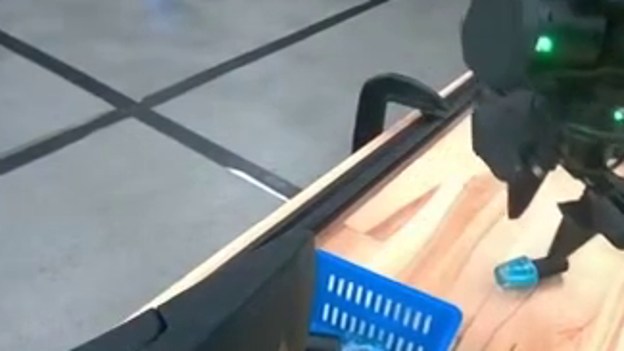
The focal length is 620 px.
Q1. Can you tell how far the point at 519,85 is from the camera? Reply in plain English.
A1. The depth is 0.34 m.

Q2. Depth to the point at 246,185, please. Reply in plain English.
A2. Depth: 2.05 m.

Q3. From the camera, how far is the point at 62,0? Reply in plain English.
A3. 3.14 m.

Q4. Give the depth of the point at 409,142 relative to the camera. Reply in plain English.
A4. The depth is 0.63 m.

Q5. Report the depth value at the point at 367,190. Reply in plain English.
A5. Looks like 0.58 m.

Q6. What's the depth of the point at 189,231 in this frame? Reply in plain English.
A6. Its depth is about 1.88 m.

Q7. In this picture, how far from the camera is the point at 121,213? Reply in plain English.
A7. Around 1.92 m.

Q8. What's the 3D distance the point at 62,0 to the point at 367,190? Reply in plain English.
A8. Estimated: 2.95 m.

